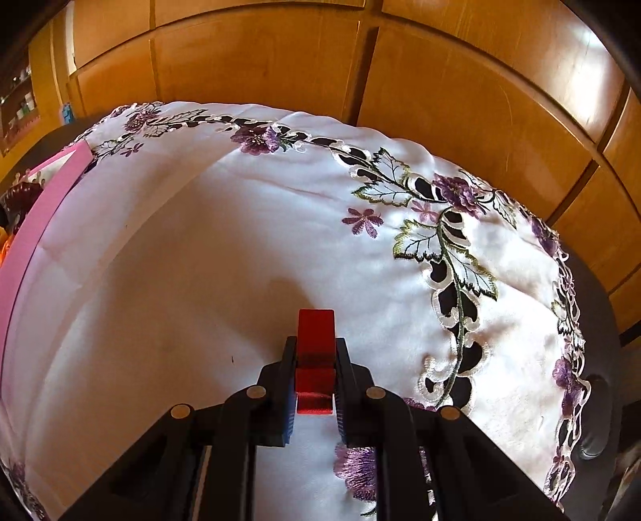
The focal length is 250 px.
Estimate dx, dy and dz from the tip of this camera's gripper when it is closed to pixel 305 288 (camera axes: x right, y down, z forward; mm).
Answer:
(-7, -31, 11)

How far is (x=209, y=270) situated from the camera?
0.449 feet

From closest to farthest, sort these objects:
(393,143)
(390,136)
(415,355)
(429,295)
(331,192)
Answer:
(415,355)
(429,295)
(331,192)
(393,143)
(390,136)

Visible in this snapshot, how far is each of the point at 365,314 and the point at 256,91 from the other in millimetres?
371

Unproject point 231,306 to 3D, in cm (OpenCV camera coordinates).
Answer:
(-4.5, 1.4, 12.8)

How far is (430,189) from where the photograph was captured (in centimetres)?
20.4

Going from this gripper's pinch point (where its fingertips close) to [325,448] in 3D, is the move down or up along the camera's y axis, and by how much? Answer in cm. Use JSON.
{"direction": "down", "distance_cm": 4.3}

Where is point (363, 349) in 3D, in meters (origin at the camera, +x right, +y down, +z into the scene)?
(0.026, 0.037, 0.126)

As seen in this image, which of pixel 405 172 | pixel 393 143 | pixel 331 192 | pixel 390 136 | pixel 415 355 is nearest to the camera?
pixel 415 355

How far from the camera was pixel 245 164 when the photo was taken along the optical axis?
189 millimetres

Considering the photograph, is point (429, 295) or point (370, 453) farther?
point (429, 295)

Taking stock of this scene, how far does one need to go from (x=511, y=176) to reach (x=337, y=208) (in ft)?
1.033

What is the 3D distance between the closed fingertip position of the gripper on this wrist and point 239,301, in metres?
0.049

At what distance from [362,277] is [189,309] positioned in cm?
10.3

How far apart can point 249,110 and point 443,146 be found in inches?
10.66

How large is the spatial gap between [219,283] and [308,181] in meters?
0.108

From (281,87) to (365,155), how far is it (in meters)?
0.202

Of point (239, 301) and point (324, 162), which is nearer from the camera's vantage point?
point (239, 301)

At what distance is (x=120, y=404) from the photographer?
0.286 ft

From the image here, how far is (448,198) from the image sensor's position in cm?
20.1

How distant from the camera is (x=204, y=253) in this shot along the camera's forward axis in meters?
0.142

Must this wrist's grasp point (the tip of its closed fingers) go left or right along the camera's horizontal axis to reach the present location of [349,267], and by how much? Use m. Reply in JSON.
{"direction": "right", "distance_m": 0.020}

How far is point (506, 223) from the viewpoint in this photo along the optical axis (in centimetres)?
20.3

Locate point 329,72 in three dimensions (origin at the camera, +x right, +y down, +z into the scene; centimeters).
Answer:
(2.0, -28.2, 24.7)

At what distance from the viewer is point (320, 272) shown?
147mm

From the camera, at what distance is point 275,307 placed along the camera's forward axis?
0.132 metres

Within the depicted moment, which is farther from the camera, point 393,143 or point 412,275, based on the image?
point 393,143
